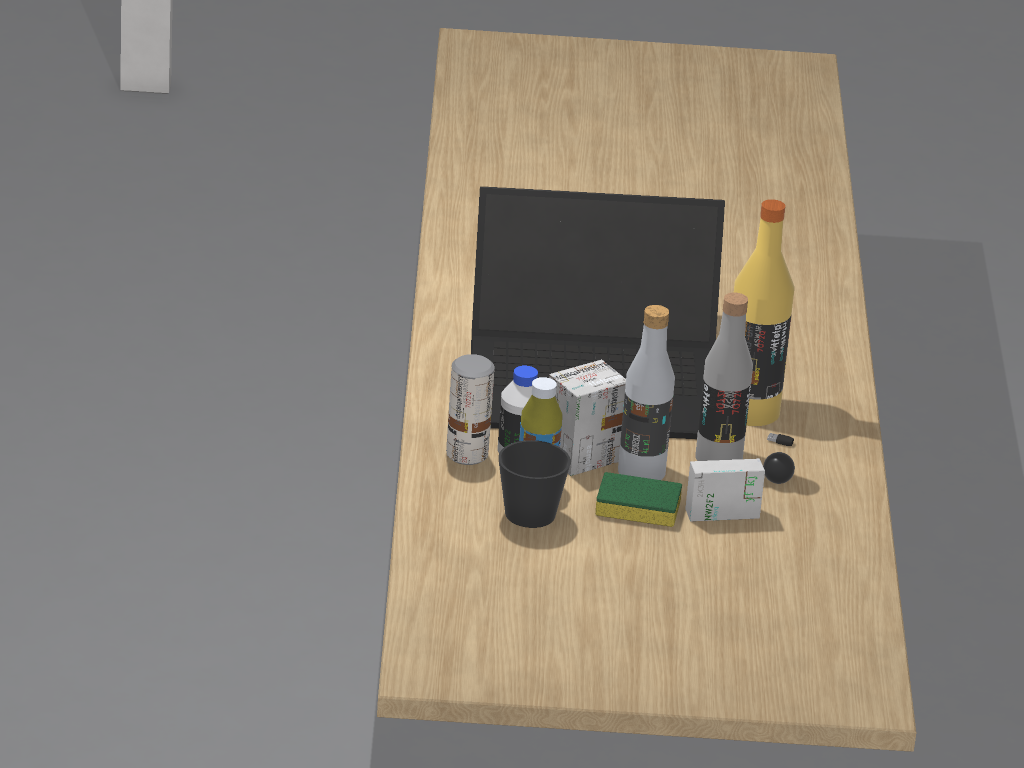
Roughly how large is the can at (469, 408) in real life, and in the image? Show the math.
True span: about 14.1 cm
Edge pixels: (466, 464), (473, 354)
Apparent span = sqrt((473 - 466)^2 + (464 - 354)^2) = 110 px
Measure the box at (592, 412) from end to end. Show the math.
True span: about 13.0 cm
Edge pixels: (585, 364), (601, 466)
Apparent span = sqrt((601 - 585)^2 + (466 - 364)^2) = 103 px
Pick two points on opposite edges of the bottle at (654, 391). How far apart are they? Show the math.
True span: about 5.9 cm
Edge pixels: (625, 389), (672, 393)
Apparent span = sqrt((672 - 625)^2 + (393 - 389)^2) = 47 px
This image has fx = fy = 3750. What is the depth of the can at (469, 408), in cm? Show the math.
Distance from the camera = focal length * true span / apparent span = 3750 * 14.1 / 110 = 480.7 cm
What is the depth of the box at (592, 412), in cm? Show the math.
Distance from the camera = focal length * true span / apparent span = 3750 * 13.0 / 103 = 473.3 cm
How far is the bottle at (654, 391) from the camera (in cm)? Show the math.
Distance from the camera = focal length * true span / apparent span = 3750 * 5.9 / 47 = 470.7 cm
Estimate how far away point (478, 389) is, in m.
4.623
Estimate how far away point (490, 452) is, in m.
4.711
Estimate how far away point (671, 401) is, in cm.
463.0
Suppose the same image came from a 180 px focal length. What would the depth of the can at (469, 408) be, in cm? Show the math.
Distance from the camera = focal length * true span / apparent span = 180 * 14.1 / 110 = 23.1 cm
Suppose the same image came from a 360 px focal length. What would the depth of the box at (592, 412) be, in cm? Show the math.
Distance from the camera = focal length * true span / apparent span = 360 * 13.0 / 103 = 45.4 cm
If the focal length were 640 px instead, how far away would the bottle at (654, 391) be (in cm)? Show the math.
Distance from the camera = focal length * true span / apparent span = 640 * 5.9 / 47 = 80.3 cm
